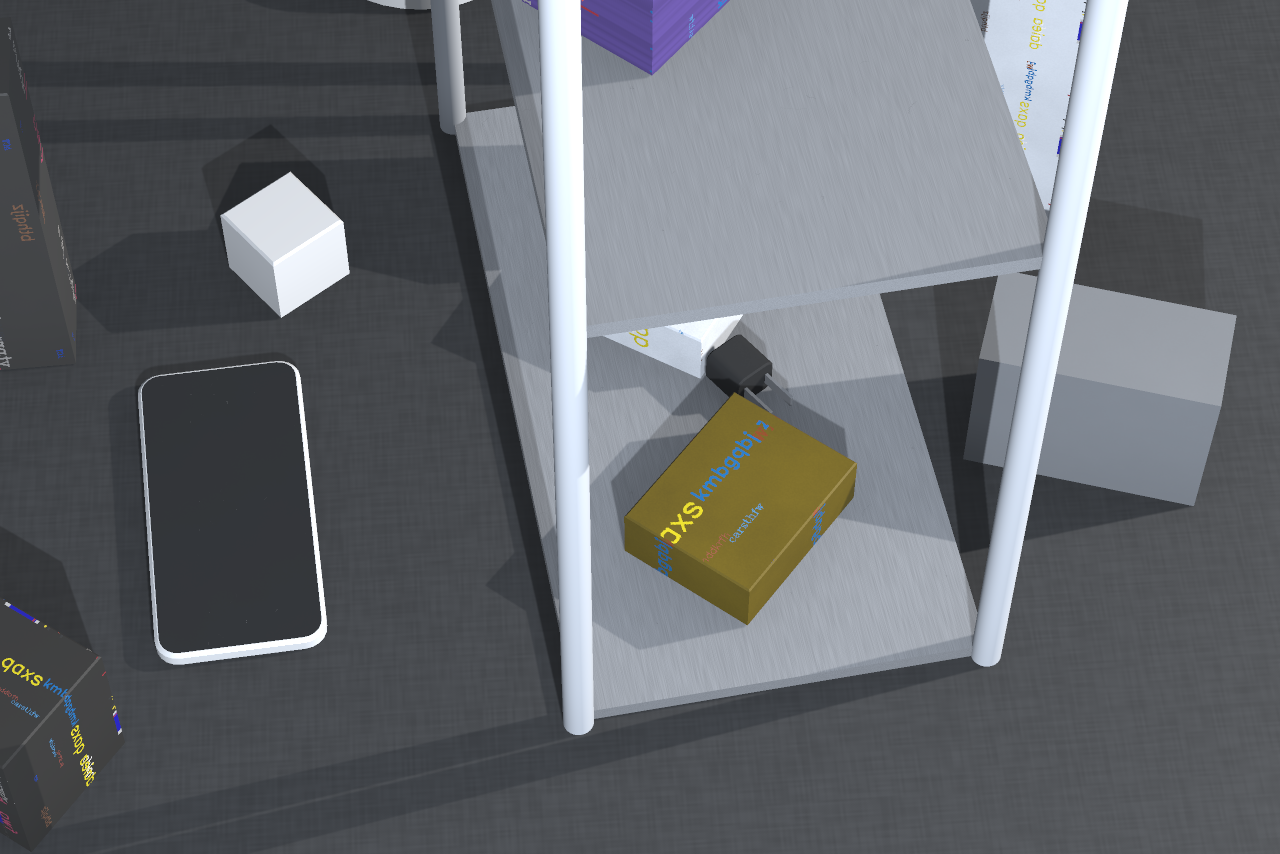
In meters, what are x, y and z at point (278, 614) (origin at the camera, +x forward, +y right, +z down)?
(1.308, -0.158, 0.082)

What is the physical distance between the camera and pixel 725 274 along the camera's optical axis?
1.076 metres

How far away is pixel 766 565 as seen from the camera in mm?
1291

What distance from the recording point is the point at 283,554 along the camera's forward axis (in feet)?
4.352

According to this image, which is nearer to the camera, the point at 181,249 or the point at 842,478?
the point at 842,478

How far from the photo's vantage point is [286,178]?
1411 mm

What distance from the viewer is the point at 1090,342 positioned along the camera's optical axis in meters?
1.311

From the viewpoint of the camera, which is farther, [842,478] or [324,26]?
[324,26]

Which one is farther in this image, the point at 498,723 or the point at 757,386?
the point at 757,386

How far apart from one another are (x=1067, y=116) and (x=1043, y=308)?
101 millimetres

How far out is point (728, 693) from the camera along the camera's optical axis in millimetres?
1292

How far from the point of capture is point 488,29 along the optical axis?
152.3 centimetres

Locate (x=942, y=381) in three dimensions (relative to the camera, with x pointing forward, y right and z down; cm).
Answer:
(139.4, 14.1, -2.1)

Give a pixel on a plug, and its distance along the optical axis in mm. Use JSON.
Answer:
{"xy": [743, 371], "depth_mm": 1364}

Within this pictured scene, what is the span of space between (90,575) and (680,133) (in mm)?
380

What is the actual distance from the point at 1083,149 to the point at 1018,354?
289 millimetres

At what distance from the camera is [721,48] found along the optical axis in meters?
1.140

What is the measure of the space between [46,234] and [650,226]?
0.361m

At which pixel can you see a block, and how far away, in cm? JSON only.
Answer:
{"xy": [1109, 389], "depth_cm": 130.0}
